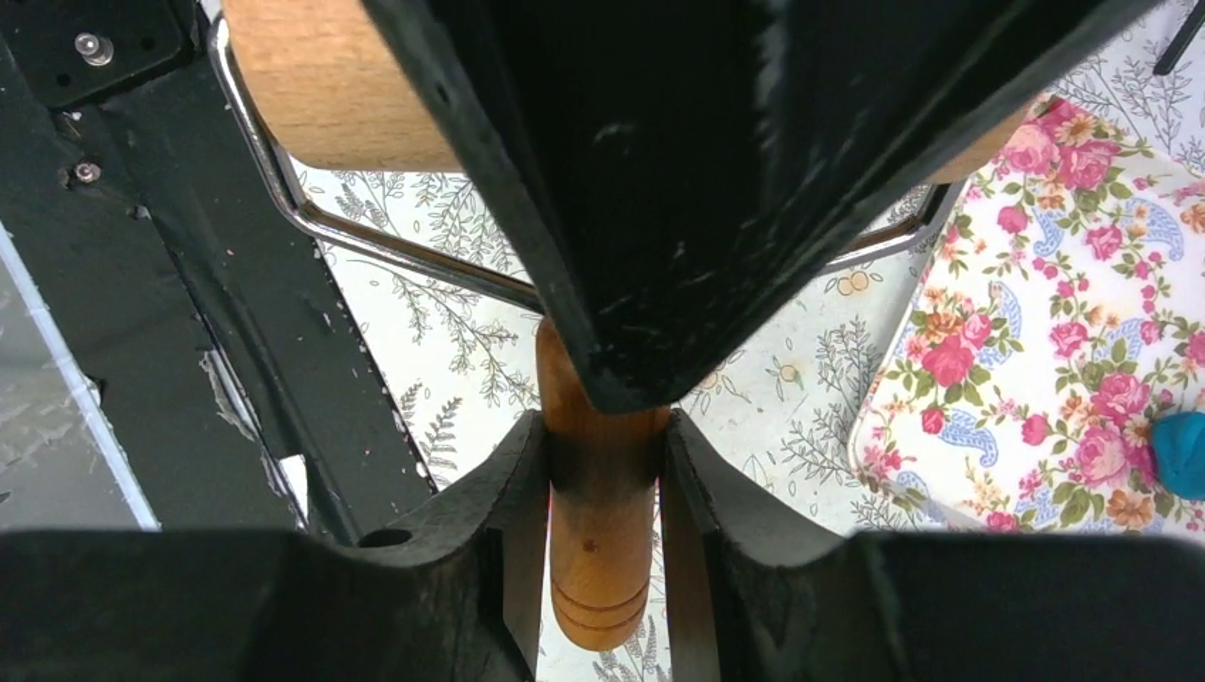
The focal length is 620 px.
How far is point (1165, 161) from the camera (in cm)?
30.1
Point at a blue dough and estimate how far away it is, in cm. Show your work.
Position in the image: (1177, 432)
Opposite edges: (1178, 414), (1178, 495)
Size in pixels = 495 − 414 = 81 px
Physical size ≈ 4.0 cm
Distance = focal length × physical size ÷ size in pixels = 620 × 4.0 ÷ 81 = 30.6 cm
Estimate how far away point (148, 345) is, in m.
0.282
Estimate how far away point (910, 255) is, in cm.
30.8
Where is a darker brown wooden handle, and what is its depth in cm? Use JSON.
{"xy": [604, 458], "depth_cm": 12.6}
